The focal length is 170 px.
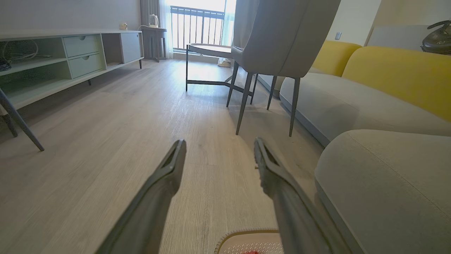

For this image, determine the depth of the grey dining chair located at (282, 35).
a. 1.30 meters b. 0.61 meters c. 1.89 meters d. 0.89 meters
d
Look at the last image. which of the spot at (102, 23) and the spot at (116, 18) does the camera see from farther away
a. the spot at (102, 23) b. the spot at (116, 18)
b
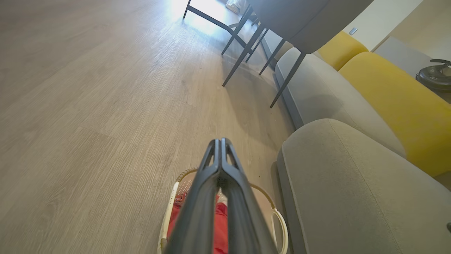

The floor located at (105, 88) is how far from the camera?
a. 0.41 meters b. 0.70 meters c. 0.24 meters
b
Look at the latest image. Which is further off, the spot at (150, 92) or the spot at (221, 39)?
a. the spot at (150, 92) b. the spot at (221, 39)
b
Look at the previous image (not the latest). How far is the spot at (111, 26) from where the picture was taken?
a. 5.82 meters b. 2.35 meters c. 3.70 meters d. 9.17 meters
b
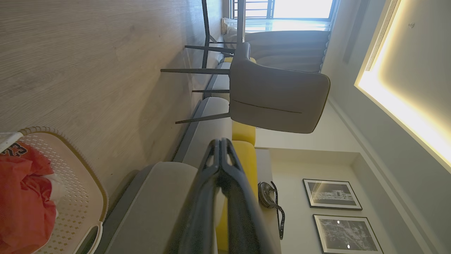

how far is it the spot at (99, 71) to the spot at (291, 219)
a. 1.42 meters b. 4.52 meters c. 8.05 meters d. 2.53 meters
d
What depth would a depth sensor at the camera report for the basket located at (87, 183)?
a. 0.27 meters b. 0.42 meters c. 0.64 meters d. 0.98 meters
b
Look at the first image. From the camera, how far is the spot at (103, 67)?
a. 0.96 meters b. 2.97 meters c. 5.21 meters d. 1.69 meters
d
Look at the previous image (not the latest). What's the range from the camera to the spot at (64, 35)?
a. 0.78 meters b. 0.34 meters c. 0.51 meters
a
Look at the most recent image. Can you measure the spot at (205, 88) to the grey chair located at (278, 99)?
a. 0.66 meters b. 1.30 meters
b
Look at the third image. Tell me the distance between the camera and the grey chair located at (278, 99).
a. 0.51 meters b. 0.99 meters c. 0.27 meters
b
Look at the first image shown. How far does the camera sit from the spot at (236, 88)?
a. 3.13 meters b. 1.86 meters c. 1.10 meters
b
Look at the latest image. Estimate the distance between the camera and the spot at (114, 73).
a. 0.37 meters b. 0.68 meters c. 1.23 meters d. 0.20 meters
b
